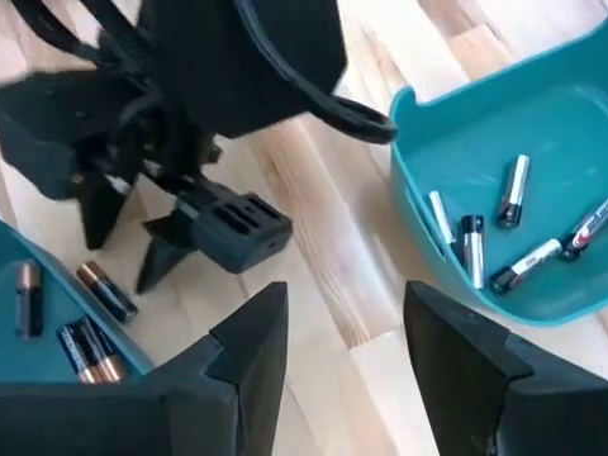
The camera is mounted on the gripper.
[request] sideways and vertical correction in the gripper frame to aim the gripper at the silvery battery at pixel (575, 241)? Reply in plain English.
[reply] Move 6.6 inches right and 1.8 inches down.
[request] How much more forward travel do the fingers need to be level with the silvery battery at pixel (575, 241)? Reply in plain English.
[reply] Still 6.0 inches.
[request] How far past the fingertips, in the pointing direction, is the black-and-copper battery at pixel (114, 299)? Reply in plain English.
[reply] 5.6 inches in the pointing direction.
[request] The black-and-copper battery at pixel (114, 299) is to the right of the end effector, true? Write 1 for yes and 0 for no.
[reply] 0
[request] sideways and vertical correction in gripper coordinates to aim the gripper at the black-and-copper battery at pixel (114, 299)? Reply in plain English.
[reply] Shift 5.4 inches left and 3.3 inches down.
